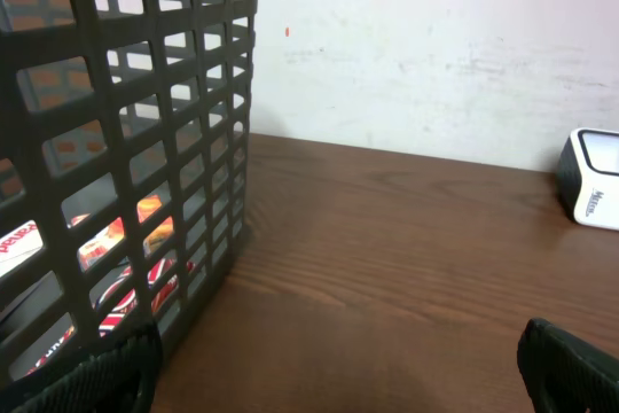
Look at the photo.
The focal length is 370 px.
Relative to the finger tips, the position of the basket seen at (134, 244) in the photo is higher.
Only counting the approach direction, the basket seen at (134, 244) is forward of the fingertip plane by 3.3 in.
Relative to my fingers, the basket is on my left.
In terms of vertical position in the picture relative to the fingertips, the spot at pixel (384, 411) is further down.
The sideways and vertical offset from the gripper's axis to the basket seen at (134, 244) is 3.9 in left and 0.9 in down.
